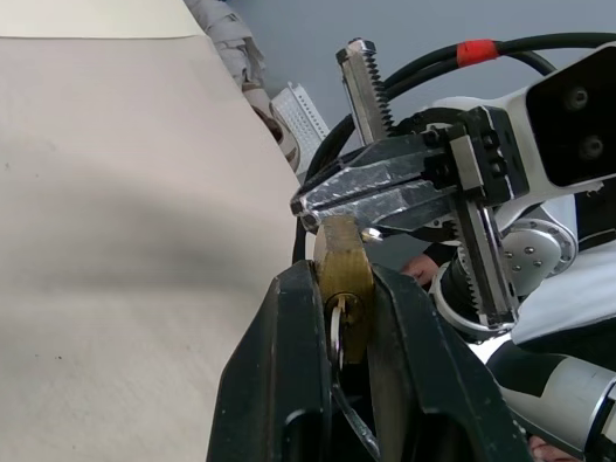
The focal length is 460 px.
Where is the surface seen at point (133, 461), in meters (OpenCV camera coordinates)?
(-0.087, 0.115, 0.220)

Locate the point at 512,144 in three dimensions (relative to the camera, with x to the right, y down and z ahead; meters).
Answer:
(0.074, -0.031, 0.167)

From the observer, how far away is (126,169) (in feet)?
1.09

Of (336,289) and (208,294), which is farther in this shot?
(208,294)

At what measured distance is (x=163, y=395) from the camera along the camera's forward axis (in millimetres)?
256

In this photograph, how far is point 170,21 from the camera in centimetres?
53.5

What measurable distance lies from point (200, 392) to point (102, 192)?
144mm

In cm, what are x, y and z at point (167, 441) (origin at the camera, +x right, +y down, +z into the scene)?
(-7.7, 11.5, 24.4)

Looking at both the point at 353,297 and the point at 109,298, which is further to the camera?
the point at 109,298

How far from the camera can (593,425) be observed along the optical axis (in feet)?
0.96

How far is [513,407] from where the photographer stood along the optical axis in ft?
1.10

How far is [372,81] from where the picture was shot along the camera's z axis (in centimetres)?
17.5

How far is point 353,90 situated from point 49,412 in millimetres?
190

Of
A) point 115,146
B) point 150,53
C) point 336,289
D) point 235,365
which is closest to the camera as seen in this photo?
point 235,365

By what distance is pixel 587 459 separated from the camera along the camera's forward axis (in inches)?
11.54

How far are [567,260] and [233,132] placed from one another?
388 mm

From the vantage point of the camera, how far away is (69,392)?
210 millimetres

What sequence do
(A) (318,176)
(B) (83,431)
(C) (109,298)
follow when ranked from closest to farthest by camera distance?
1. (A) (318,176)
2. (B) (83,431)
3. (C) (109,298)

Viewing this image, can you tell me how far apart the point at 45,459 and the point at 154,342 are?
9.4 centimetres

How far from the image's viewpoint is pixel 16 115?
26.6cm

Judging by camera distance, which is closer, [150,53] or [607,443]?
[607,443]

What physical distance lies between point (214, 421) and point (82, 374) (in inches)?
7.63

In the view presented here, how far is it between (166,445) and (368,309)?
0.20m
